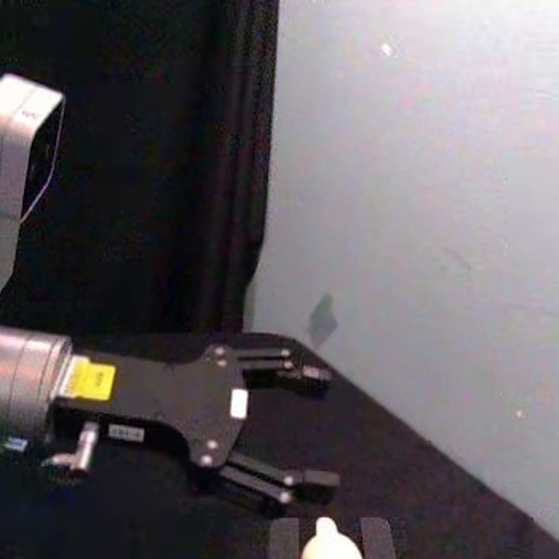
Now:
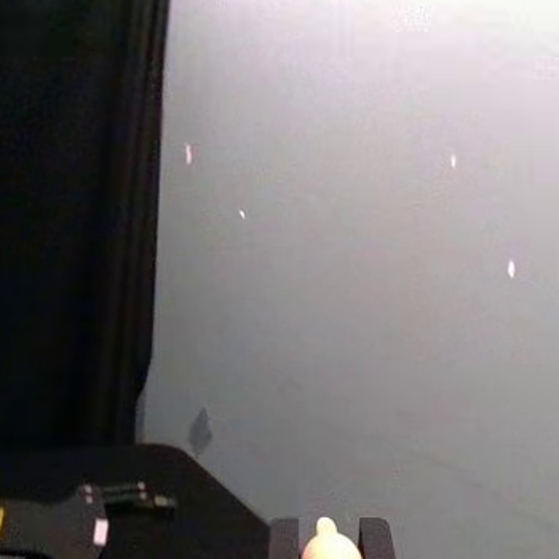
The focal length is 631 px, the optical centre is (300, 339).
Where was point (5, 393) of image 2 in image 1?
[107, 274]
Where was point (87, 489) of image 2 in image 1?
[218, 351]
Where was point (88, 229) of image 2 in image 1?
[196, 88]
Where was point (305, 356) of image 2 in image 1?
[470, 218]
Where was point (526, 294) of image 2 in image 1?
out of view
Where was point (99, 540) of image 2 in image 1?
[238, 415]
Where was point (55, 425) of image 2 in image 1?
[159, 312]
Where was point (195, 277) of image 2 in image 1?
[321, 138]
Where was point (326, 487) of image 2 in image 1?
[491, 380]
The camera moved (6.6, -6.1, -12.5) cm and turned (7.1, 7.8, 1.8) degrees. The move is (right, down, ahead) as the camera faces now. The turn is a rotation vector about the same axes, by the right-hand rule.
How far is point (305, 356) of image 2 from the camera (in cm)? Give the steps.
Same point in image 1: (470, 218)
Lens distortion: small
With the camera's turn undone = (470, 218) rotated by (-7.1, -7.8, -1.8) degrees = (376, 296)
Disparity in x = 376 - 305 = 71 px
Pixels from centre = 376 - 300 = 76 px
Depth = (focal length * move right - pixels from centre * move ahead) / disparity = (631 * 6.6 - 76 * (-12.5)) / 71 = (4164.6 - (-950)) / 71 = 5114.6 / 71 = 72.0 cm
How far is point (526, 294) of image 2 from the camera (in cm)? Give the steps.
Same point in image 1: out of view, so can't triangulate
Estimated depth: about 48.9 cm
